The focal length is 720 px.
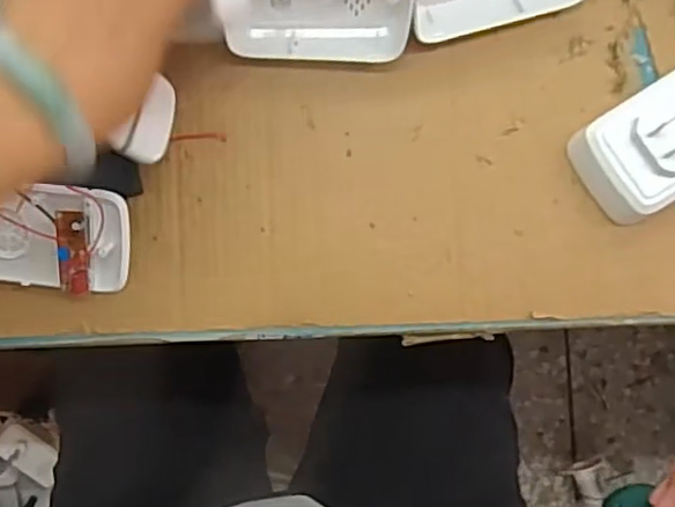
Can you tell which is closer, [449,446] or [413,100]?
[413,100]

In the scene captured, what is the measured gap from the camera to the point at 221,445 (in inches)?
24.10

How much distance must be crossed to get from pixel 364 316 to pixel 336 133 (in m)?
0.102

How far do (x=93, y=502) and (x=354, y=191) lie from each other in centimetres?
35.9

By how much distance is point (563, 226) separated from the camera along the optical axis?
0.414m

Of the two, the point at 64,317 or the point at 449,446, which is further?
the point at 449,446

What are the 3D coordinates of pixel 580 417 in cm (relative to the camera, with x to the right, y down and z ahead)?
(36.2, 25.5, 114.5)

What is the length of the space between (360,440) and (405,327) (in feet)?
0.826

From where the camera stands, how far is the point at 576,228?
1.355 feet

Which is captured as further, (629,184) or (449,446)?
(449,446)

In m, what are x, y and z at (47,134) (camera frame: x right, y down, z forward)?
(-0.110, -0.044, 0.267)

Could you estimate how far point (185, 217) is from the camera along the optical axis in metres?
0.402

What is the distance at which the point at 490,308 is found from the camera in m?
0.407

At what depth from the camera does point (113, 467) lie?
0.576 metres

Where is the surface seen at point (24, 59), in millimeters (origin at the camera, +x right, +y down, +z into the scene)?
(-115, -71, 261)

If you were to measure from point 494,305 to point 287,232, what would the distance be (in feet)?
0.390

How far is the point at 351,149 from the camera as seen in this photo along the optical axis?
0.411 m

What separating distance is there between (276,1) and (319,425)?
0.361 metres

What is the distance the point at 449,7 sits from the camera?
42.0cm

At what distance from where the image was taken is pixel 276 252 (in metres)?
0.398

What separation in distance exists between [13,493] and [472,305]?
700mm
